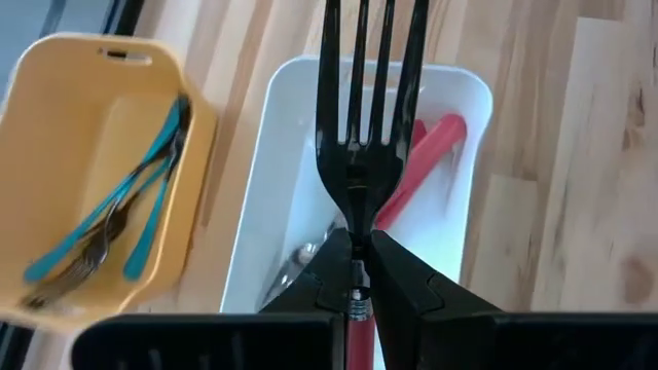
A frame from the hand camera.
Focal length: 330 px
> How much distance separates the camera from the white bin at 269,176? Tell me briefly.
The white bin at 269,176 sits 22cm from the camera.
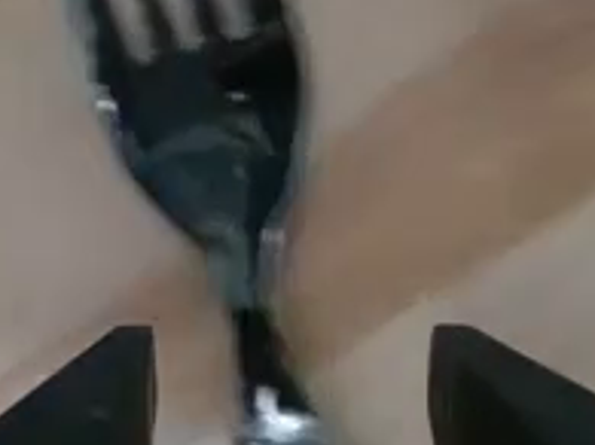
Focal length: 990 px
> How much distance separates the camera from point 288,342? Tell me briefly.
Point 288,342 sits 11cm from the camera.
